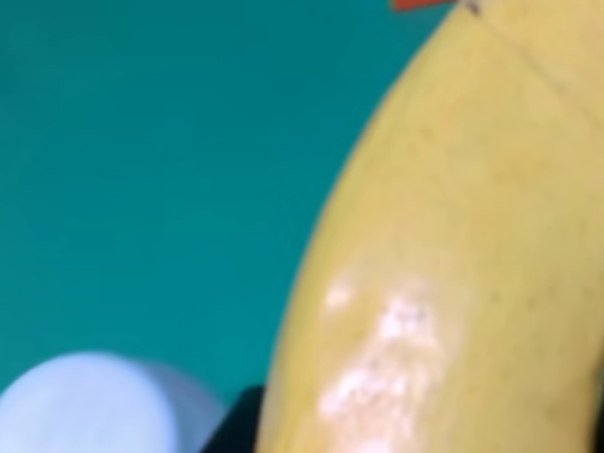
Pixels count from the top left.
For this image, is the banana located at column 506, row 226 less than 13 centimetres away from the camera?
yes

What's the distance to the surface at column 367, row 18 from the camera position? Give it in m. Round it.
0.40 metres

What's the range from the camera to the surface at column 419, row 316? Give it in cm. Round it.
8 centimetres

